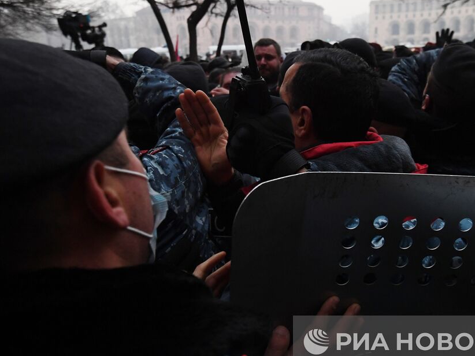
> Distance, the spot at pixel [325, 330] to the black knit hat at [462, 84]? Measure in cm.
About 84 centimeters
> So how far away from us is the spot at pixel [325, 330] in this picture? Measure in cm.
About 77 centimeters
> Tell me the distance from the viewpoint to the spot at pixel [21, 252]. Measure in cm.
About 53 centimeters
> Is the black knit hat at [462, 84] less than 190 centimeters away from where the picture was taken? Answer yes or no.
Yes
